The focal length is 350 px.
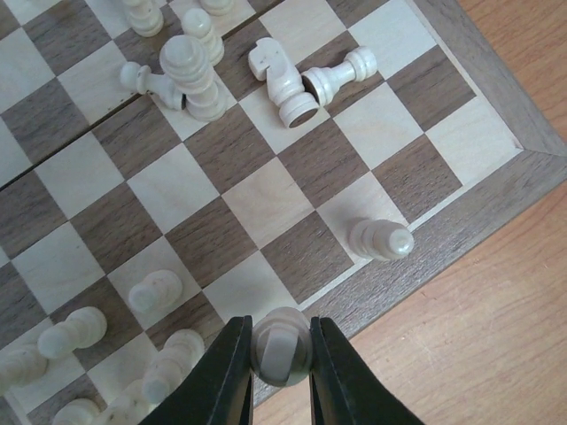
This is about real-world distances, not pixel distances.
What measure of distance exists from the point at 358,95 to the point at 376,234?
70 millimetres

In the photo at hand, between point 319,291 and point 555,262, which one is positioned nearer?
point 319,291

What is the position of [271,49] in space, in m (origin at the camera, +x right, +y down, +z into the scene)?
(-0.004, -0.069, 0.144)

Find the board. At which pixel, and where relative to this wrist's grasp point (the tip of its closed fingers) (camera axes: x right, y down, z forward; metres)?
(425, 257), offset (0.064, -0.015, 0.059)

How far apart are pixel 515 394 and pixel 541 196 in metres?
0.102

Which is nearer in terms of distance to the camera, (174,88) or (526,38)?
(174,88)

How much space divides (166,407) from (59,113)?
0.151 metres

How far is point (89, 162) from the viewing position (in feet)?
0.505

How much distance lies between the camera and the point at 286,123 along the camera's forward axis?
0.146 meters

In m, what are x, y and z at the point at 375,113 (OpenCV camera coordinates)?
(0.043, -0.046, 0.157)

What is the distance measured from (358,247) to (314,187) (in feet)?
0.108

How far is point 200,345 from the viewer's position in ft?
0.478

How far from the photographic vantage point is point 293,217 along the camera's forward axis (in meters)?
0.154

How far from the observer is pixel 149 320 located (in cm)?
15.0

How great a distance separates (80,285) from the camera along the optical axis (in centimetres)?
15.1

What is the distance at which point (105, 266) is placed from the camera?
0.497ft

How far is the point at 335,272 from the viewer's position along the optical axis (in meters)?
0.153
